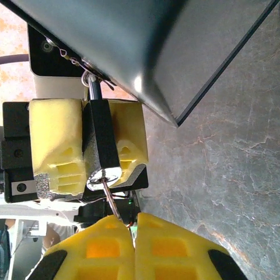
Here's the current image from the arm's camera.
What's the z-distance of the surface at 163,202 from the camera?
Roughly 0.373 m.
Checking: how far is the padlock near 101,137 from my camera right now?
Its depth is about 0.083 m.
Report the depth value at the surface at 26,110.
0.150 m from the camera.
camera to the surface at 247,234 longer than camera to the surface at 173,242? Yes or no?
yes
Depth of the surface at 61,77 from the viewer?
0.163 m from the camera.
